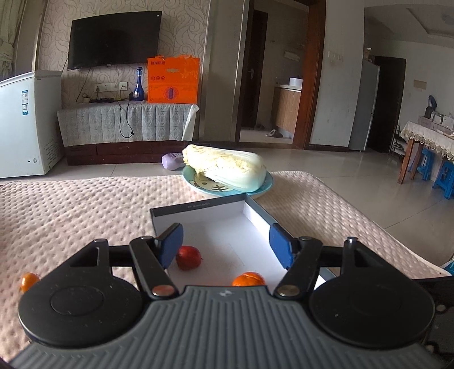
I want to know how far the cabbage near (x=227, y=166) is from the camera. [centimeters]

44.4 cm

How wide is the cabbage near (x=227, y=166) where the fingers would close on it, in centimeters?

7.7 cm

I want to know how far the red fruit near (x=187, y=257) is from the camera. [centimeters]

25.0 cm

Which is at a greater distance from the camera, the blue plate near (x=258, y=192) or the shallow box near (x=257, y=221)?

The blue plate

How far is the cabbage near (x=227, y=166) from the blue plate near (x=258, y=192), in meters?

0.085 m

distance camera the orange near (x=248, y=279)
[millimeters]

220 mm

